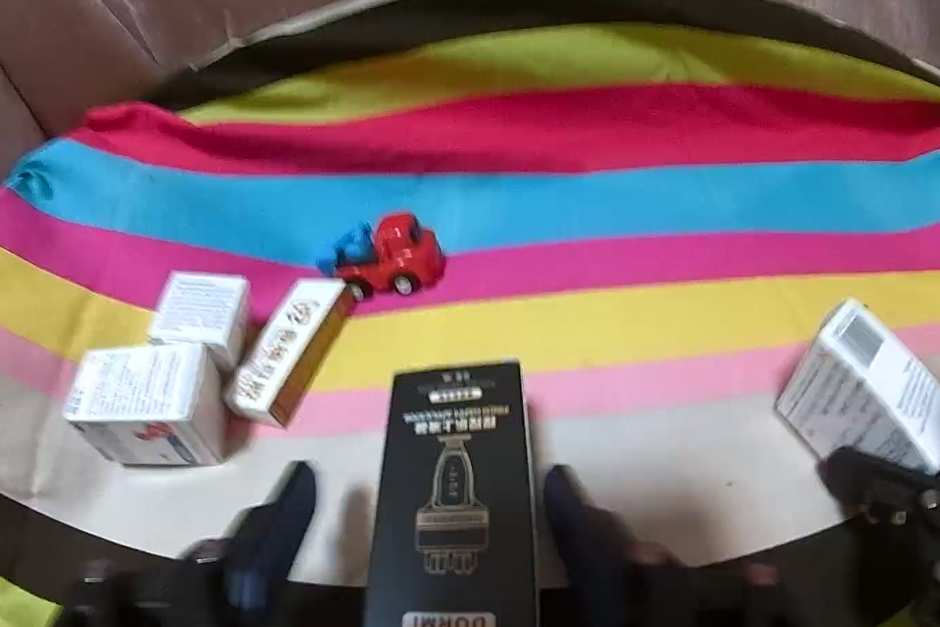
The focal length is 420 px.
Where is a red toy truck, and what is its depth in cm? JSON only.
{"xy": [393, 255], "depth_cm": 18.6}
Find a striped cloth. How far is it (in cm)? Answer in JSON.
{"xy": [630, 204], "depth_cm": 20.0}
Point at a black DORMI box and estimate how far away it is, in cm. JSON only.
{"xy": [454, 499], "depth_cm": 10.3}
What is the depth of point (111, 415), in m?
0.132
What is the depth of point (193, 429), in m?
0.141
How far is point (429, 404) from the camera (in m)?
0.124
